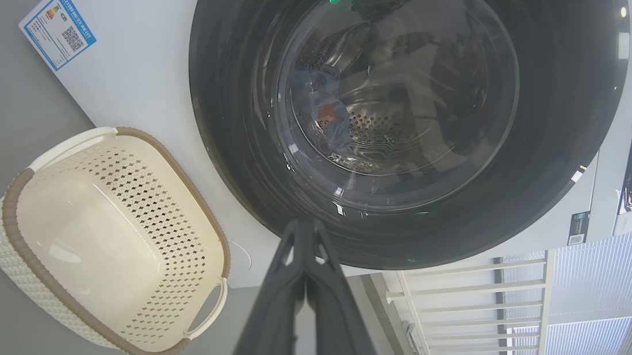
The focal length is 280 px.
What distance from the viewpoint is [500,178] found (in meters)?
0.357

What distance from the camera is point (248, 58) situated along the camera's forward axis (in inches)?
12.72

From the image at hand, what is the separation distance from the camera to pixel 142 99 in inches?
16.03

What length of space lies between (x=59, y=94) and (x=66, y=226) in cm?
20.8

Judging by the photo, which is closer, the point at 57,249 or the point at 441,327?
the point at 57,249

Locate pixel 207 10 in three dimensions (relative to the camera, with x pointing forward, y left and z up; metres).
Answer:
(0.293, 0.114, 0.177)

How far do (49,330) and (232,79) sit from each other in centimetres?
39.6

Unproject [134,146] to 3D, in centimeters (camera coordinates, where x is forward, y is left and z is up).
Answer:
(40.6, 26.5, 4.6)

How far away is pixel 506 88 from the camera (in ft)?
1.062

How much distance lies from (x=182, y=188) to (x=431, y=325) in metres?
1.704

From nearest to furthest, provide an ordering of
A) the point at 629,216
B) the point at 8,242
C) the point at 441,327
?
the point at 8,242
the point at 629,216
the point at 441,327

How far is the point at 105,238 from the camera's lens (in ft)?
1.500

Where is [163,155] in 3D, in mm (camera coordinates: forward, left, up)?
(434, 236, 34)

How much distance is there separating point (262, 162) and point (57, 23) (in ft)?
1.119

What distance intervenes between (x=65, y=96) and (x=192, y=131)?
0.226 m

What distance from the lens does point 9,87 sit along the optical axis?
368 millimetres

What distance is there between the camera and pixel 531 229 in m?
0.415

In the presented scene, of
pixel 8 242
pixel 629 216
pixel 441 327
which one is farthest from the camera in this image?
pixel 441 327

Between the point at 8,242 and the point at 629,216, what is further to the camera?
the point at 629,216

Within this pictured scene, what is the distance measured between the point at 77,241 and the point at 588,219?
2.429 feet

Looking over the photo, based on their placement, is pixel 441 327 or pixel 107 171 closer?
pixel 107 171

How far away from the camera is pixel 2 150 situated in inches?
13.65

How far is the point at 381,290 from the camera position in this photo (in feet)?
5.083
